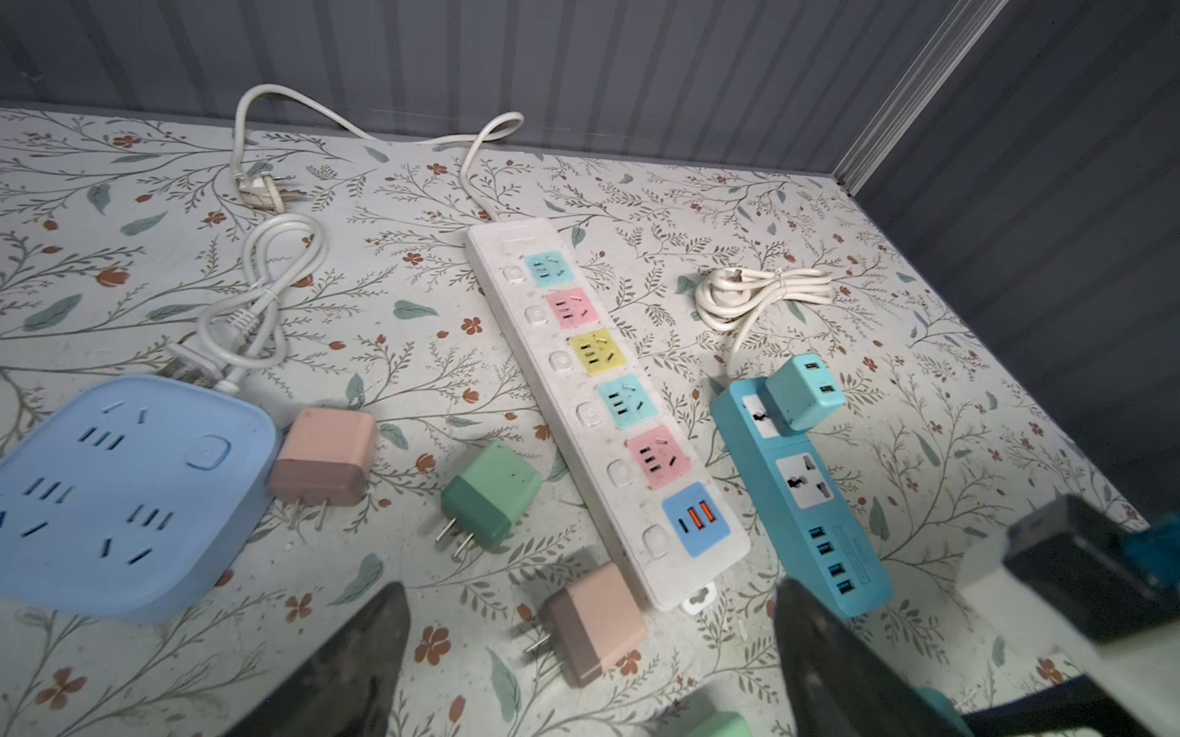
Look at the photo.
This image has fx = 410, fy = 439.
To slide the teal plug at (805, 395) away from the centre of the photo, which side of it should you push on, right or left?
Left.
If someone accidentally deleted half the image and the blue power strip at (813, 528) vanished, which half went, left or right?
Right.
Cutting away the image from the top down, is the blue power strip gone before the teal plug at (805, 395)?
No.
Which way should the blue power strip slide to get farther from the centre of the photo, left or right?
Right.
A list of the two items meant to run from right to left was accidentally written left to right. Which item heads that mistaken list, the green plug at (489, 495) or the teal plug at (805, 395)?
The green plug.
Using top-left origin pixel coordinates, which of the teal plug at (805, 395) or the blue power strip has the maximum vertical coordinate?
The blue power strip.
